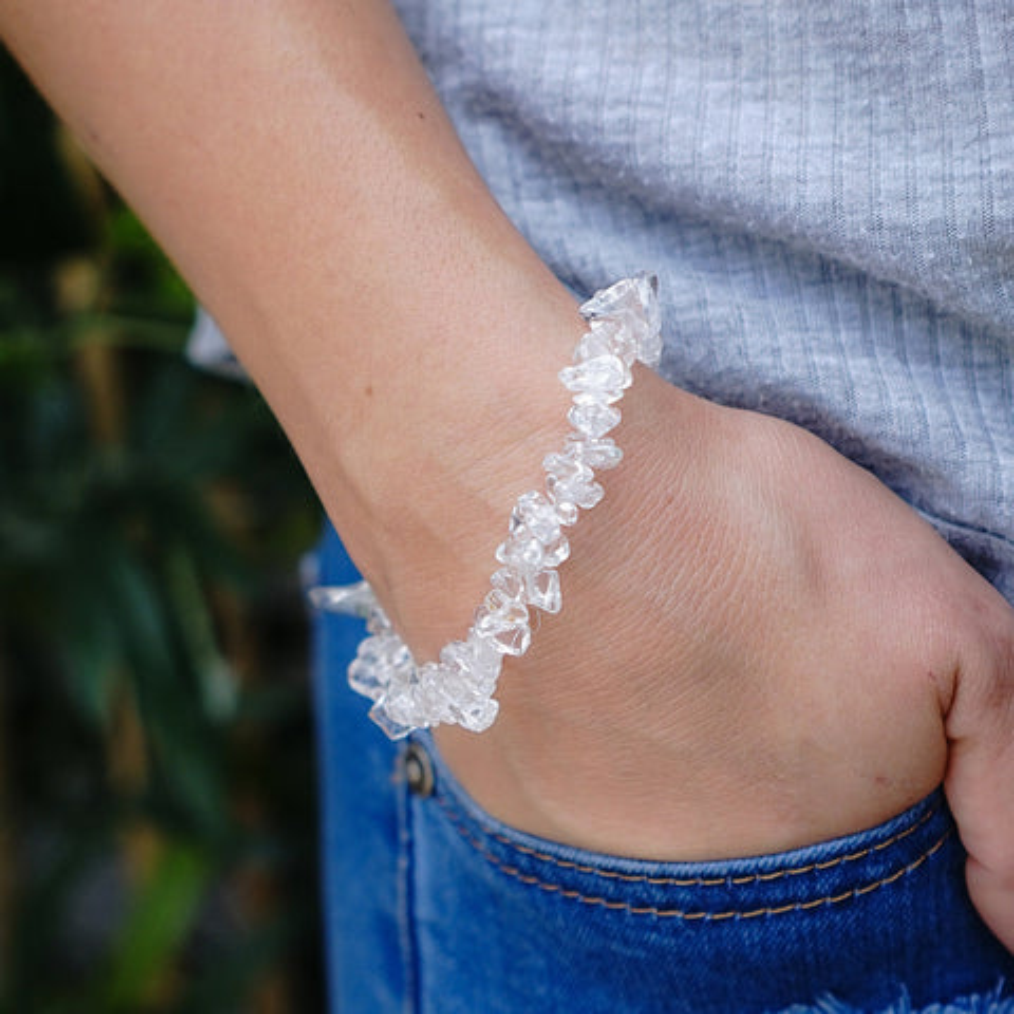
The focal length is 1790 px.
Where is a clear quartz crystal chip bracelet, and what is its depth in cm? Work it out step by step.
Location: (522, 541)
Edge pixels: (391, 736), (653, 279)
Apparent span = √((653 - 391)² + (736 - 279)²) = 527 px
Real span ≈ 7.4 cm
Depth = focal length × real span / apparent span = 1790 × 7.4 / 527 = 25.1 cm
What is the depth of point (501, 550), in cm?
25.1
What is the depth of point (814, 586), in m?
0.255
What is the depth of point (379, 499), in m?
0.259
